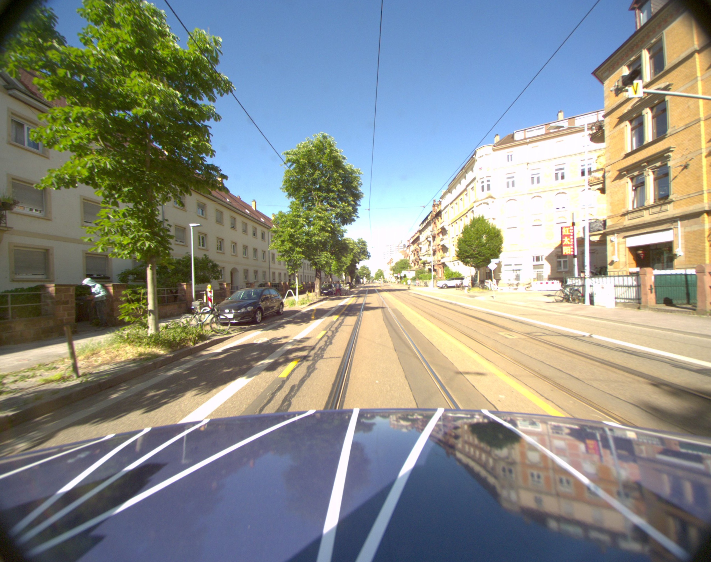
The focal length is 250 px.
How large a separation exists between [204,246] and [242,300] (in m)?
15.6

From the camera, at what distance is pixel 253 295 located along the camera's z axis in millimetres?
12772

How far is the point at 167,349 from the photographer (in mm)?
5959

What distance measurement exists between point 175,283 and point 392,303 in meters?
13.8

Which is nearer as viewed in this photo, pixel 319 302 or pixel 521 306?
pixel 521 306

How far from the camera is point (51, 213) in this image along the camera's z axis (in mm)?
12221

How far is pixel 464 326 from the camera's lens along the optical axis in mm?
8899

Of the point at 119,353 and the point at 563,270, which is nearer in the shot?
the point at 119,353

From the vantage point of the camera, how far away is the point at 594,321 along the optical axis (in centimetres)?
899

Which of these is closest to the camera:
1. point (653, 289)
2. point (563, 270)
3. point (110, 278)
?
point (653, 289)

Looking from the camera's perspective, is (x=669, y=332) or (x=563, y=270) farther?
(x=563, y=270)

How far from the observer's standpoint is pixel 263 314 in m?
10.7

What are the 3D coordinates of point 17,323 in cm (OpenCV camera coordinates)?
(-977, 113, 720)

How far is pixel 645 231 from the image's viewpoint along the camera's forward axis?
1482 cm

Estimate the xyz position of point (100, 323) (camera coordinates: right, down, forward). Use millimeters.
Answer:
(-8698, 1336, 8479)

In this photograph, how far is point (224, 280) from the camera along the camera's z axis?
87.0ft

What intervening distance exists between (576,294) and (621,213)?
8785 mm

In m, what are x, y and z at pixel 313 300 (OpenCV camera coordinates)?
(-3.88, 1.45, 22.42)

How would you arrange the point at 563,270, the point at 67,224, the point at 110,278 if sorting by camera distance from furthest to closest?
1. the point at 563,270
2. the point at 110,278
3. the point at 67,224

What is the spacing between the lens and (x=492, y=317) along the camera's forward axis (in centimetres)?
1058

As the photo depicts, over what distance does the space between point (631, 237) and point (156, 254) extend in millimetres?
24024

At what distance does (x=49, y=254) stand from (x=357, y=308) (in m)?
15.6

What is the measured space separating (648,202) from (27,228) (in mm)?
32329
